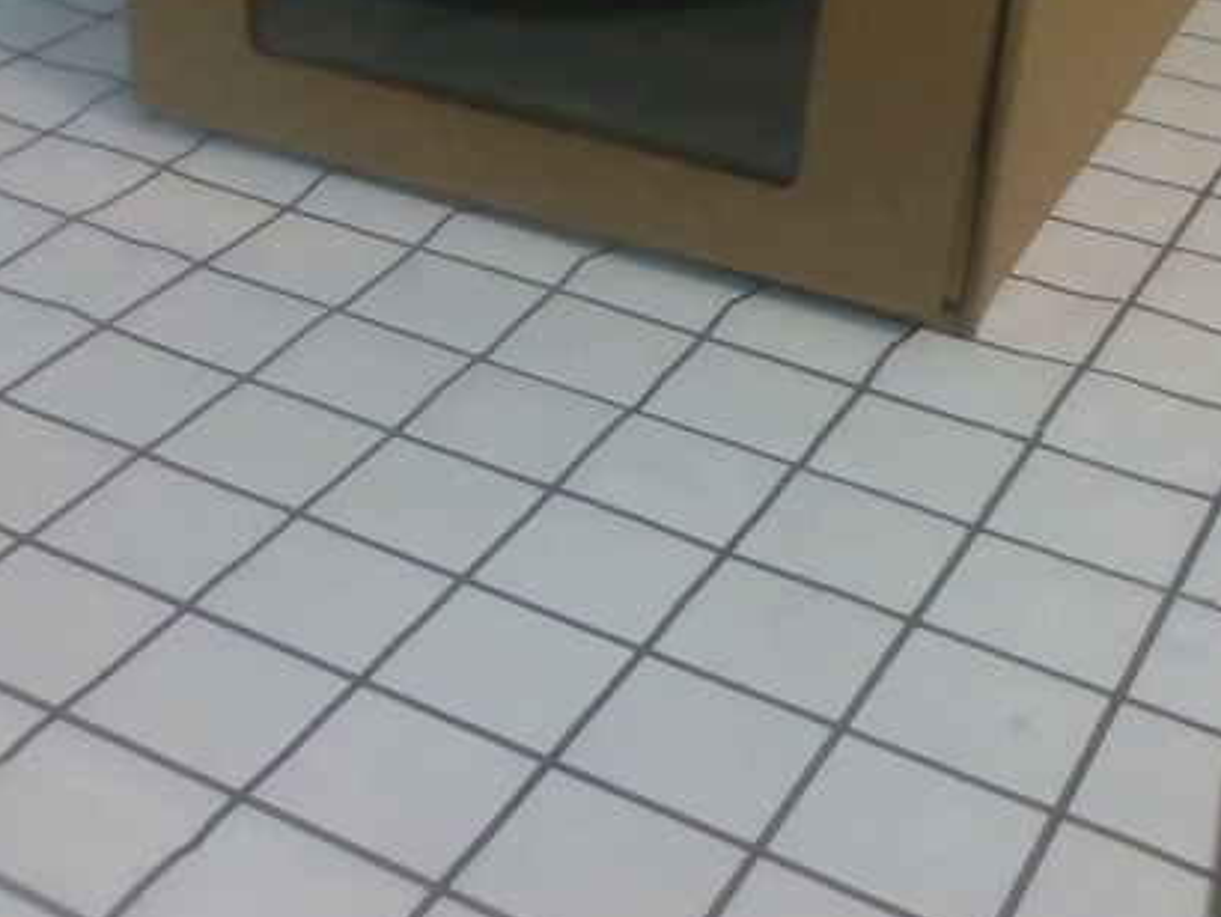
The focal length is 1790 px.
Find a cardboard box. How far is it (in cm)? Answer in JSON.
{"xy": [880, 84], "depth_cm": 46.6}
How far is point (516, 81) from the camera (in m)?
0.52
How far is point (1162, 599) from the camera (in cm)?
41.3
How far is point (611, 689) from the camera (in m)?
0.39
